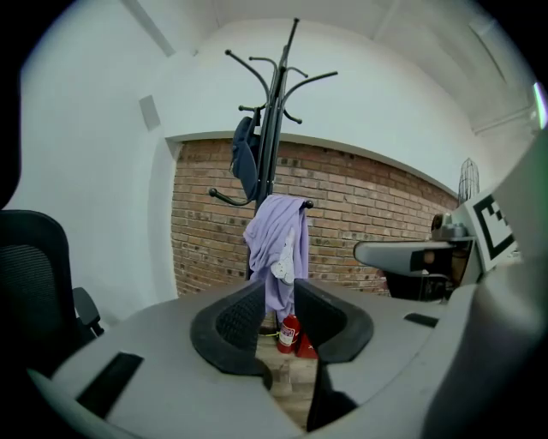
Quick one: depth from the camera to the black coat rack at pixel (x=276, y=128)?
33.0 cm
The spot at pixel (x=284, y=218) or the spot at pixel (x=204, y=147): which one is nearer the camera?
the spot at pixel (x=284, y=218)
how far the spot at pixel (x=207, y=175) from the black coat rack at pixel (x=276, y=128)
63.8 cm
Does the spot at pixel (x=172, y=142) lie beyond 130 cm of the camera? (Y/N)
N
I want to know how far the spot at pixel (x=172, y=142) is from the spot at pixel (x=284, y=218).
101.1 cm
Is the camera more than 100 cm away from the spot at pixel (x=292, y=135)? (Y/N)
N
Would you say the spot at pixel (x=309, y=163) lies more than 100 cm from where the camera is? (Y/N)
N
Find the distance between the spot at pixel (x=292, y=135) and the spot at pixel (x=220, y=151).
47.8 cm
